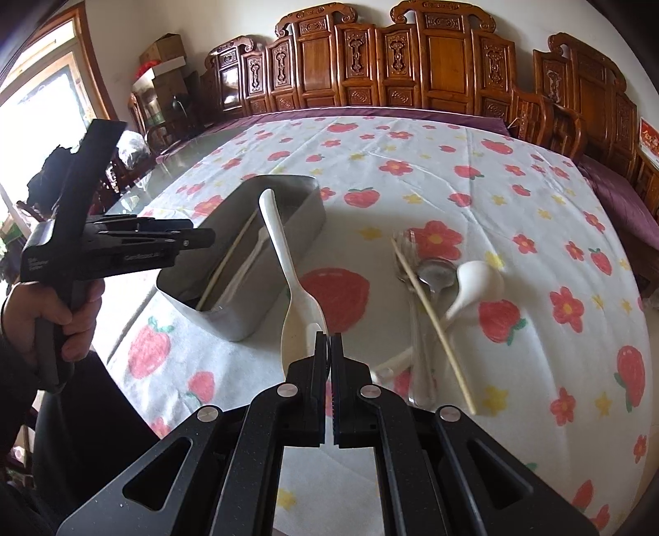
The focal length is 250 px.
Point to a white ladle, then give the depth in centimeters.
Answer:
(473, 284), 20.0 centimeters

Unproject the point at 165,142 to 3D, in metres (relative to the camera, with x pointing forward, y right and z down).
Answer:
(1.355, -1.165, -0.975)

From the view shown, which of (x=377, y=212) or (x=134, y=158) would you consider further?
(x=134, y=158)

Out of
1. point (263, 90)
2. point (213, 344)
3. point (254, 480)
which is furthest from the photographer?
point (263, 90)

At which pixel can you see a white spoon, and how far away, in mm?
[284,255], 164 mm

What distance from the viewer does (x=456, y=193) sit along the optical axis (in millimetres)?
320

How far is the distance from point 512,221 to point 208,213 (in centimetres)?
47.6

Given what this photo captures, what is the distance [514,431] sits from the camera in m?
0.131

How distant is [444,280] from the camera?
0.747ft

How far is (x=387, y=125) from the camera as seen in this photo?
0.537 metres

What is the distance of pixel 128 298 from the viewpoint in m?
0.302

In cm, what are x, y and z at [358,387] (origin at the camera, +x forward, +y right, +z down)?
(8.4, 1.1, 3.9)

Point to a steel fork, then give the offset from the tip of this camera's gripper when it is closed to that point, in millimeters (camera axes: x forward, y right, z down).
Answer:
[418,330], offset (75, 76, 8)

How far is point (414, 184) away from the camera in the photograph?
0.347 metres

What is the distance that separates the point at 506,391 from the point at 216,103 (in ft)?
7.104

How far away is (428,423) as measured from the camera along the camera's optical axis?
0.067m

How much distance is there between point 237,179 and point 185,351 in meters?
0.360

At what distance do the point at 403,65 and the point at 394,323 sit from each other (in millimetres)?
1301

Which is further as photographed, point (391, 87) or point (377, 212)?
point (391, 87)

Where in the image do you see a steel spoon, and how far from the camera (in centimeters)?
(436, 274), 23.5 centimeters

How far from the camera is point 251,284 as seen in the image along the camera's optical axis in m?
0.212

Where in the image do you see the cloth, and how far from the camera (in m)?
(412,173), 0.368 m
